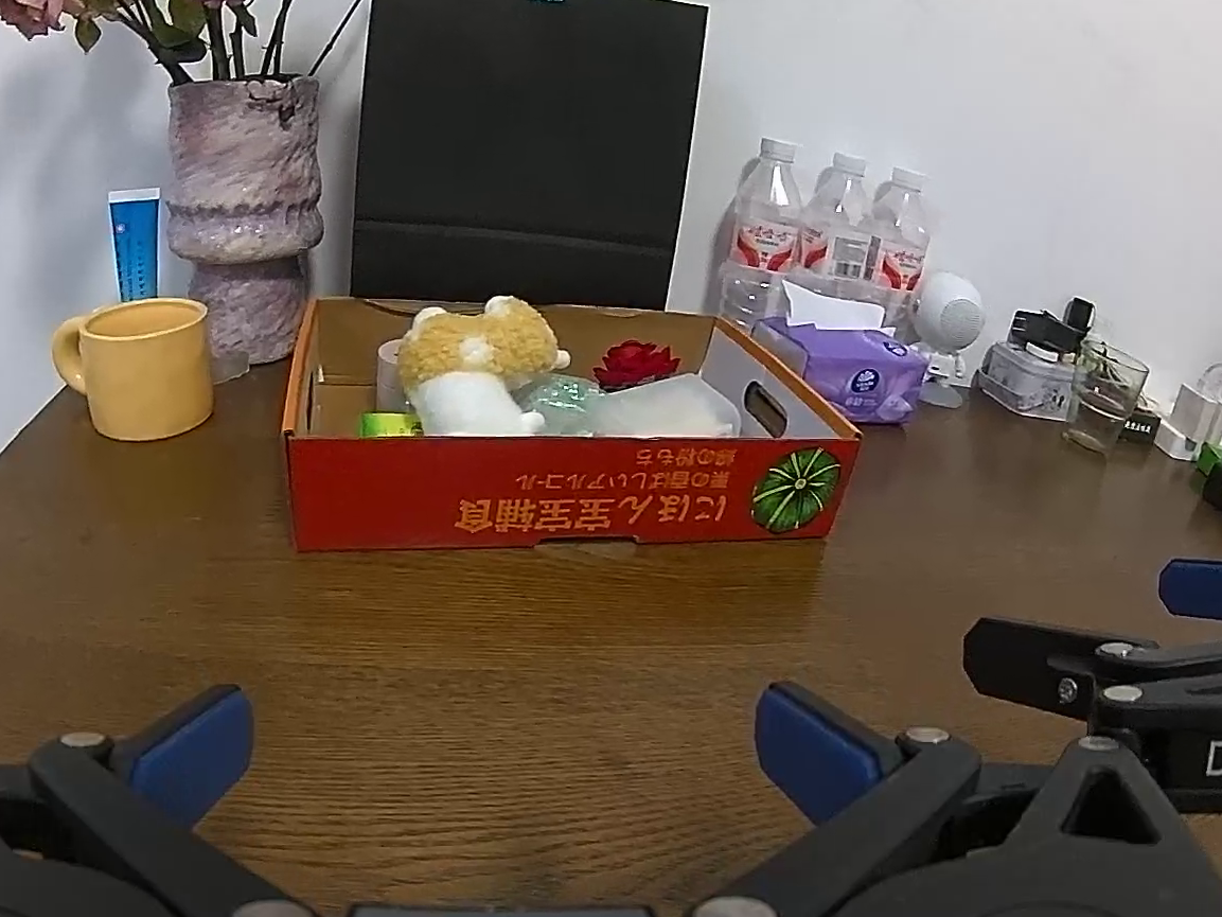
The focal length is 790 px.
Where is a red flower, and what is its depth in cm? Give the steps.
Position in the image: (627, 365)
Edge pixels: (593, 374), (669, 352)
Size in pixels = √((669 - 593)² + (374 - 352)²) = 79 px
Actual size ≈ 5.7 cm
Depth = focal length × actual size / size in pixels = 790 × 5.7 / 79 = 57.0 cm
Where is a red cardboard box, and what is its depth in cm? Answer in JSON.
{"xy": [775, 479], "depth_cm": 44.5}
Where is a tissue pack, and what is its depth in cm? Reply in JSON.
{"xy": [869, 374], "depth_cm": 62.7}
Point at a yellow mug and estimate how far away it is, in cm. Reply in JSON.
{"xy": [139, 355], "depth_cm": 48.4}
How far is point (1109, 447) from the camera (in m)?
0.673
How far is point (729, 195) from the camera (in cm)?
70.7
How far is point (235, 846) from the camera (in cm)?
25.7
